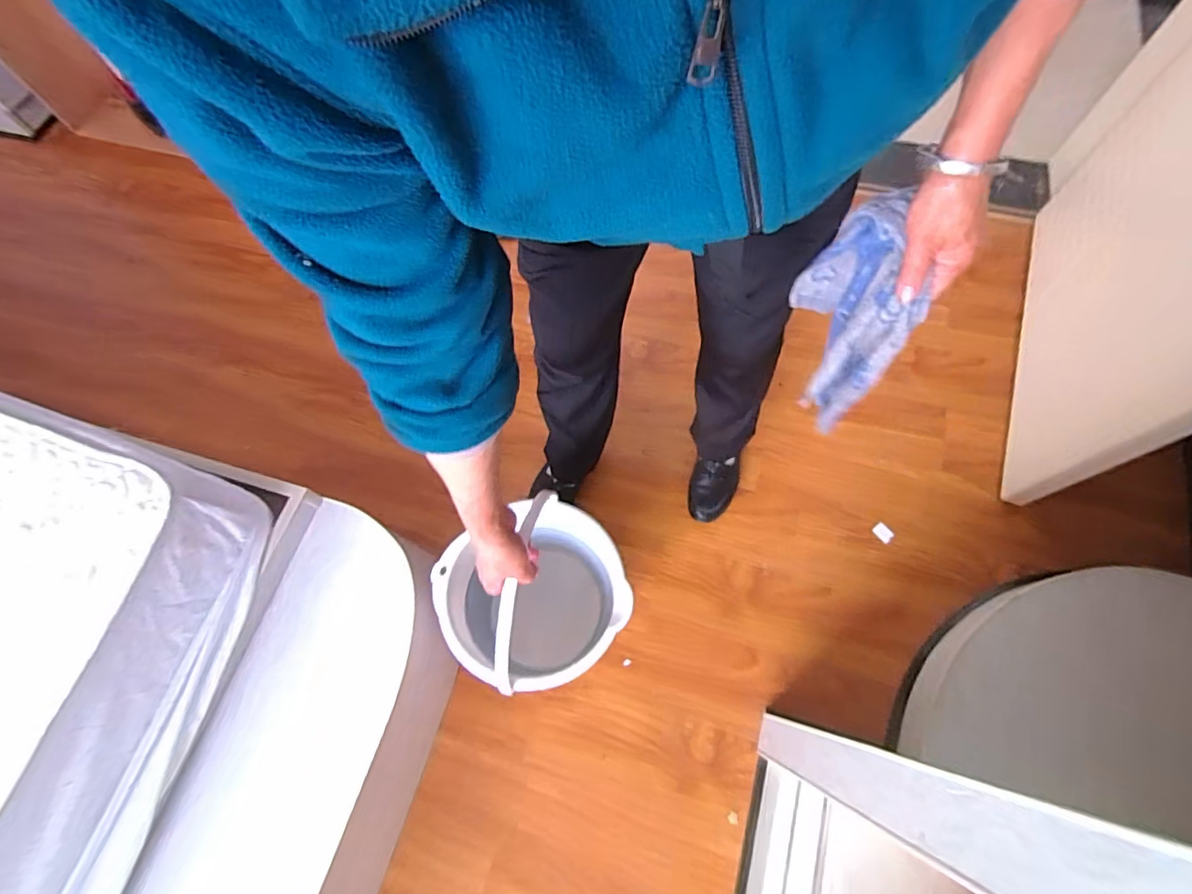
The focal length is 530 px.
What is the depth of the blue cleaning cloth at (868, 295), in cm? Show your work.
Edge pixels: (911, 188), (820, 431)
Physical size ~ 27.2 cm
Size in the image = sqrt((911 - 820)**2 + (431 - 188)**2) = 259 px
Depth = focal length * physical size / size in the image = 530 * 27.2 / 259 = 55.7 cm
